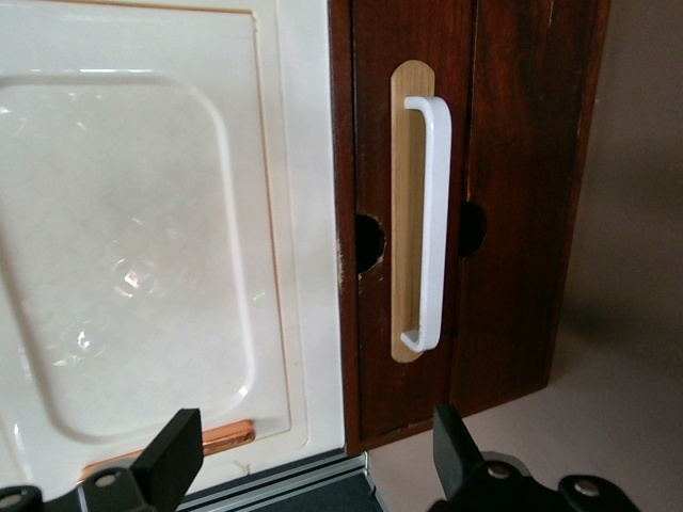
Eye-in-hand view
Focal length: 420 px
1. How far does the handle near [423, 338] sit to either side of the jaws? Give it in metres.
I'd say 0.066 m right.
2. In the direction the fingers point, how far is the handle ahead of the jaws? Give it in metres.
Roughly 0.114 m ahead of the tips.
